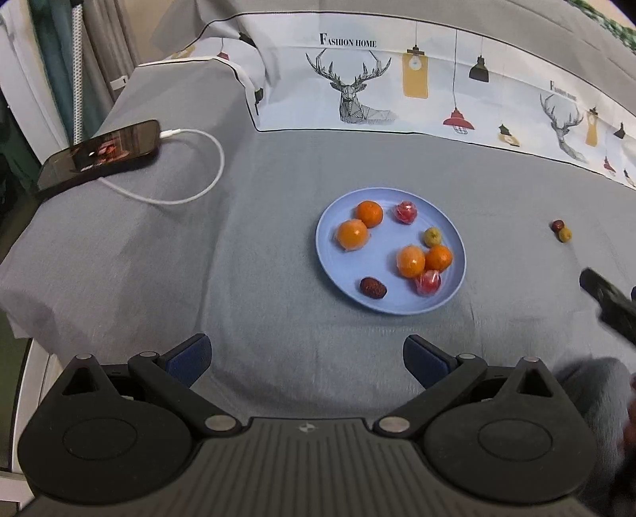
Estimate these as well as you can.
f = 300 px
Looking through the camera, pixel [402, 313] is about 31.3 cm away.
Looking through the camera, pixel [202, 164] is about 31.4 cm away.
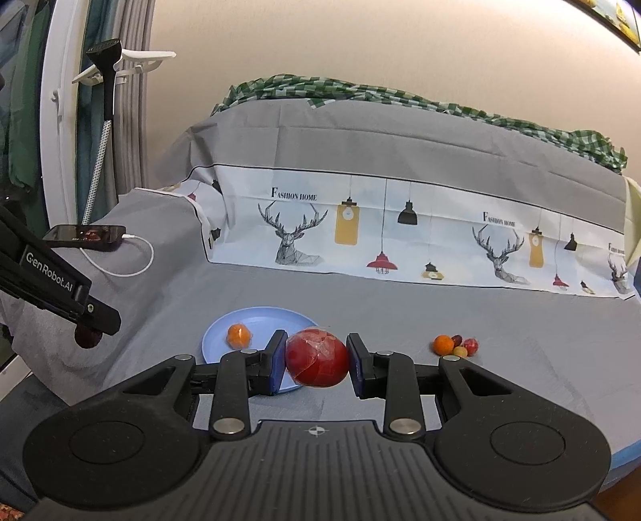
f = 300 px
Looking through the camera, pixel [433, 514] is about 3.3 cm away.
Looking through the camera, pixel [525, 277] is about 73.8 cm away.
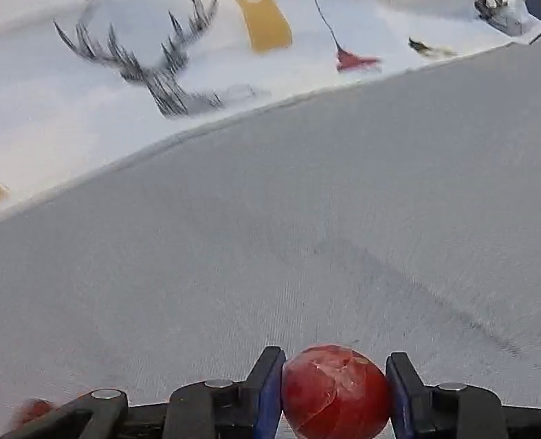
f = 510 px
Looking through the camera, pixel [8, 144] is about 44.2 cm away.
Looking through the camera, pixel [382, 272] is about 27.9 cm away.
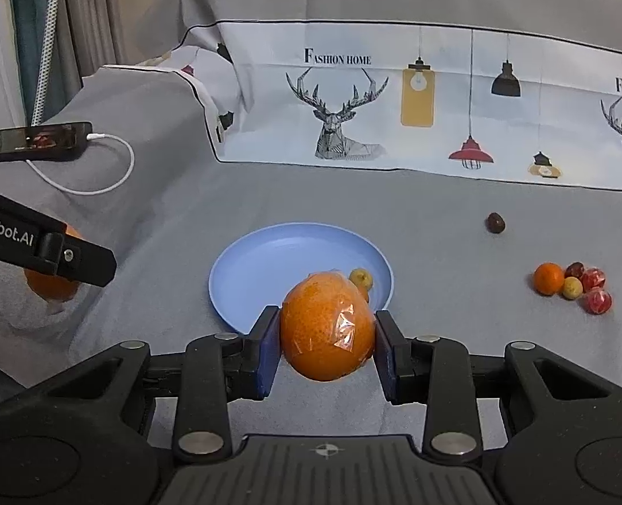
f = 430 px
Looking through the camera, pixel [484, 36] is about 65.9 cm away.
Looking through the camera, pixel [368, 431] is about 33.5 cm away.
